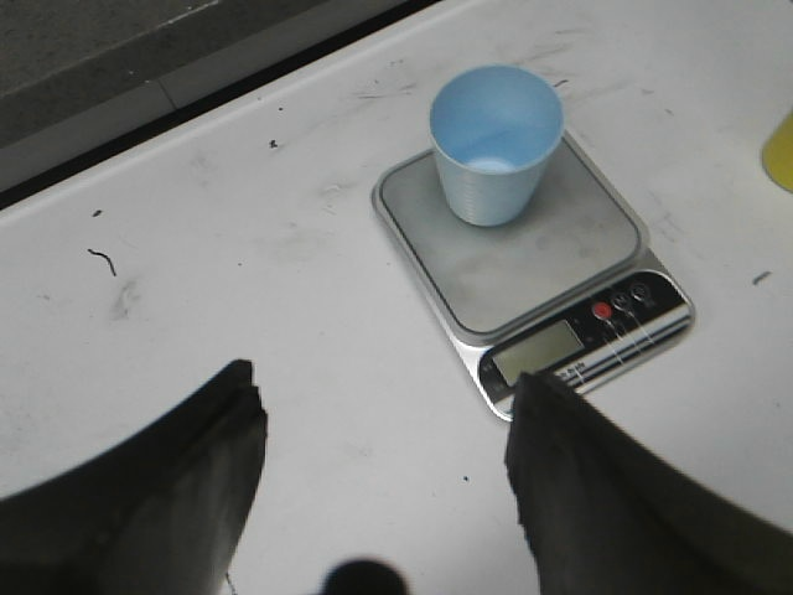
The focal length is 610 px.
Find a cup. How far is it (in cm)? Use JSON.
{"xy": [497, 120], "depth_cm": 38.1}
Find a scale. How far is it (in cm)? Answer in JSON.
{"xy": [560, 290], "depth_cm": 38.2}
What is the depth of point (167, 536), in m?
0.078
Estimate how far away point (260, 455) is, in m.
0.118
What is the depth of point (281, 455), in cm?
38.9
